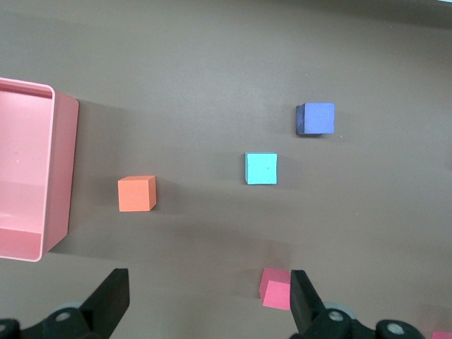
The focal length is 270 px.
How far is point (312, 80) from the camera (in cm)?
57.6
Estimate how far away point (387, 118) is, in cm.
59.0
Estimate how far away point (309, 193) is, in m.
0.61
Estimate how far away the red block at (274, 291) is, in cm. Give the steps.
True size ≈ 7.8 cm
Endpoints: (274, 269), (274, 307)
Size in pixels = 307 - 269 = 38 px
Distance = focal length × true size / size in pixels = 270 × 7.8 / 38 = 55.4 cm
